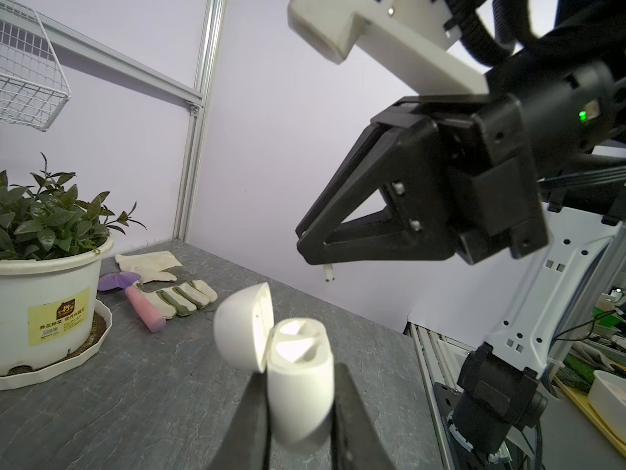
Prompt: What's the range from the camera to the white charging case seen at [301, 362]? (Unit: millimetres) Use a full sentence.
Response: The distance between the lens and the white charging case seen at [301, 362] is 77 millimetres.

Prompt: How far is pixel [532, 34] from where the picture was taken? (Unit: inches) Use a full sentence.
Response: Looking through the camera, pixel [532, 34] is about 4.0 inches away.

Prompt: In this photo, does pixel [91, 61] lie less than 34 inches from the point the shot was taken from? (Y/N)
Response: Y

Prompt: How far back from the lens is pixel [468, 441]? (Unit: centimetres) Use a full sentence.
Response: Relative to the camera, pixel [468, 441] sits at a depth of 39.0 centimetres.

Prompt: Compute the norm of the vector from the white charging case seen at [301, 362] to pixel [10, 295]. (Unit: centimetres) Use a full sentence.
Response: The distance from the white charging case seen at [301, 362] to pixel [10, 295] is 35.2 centimetres.

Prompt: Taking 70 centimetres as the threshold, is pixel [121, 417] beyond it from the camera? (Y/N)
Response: N

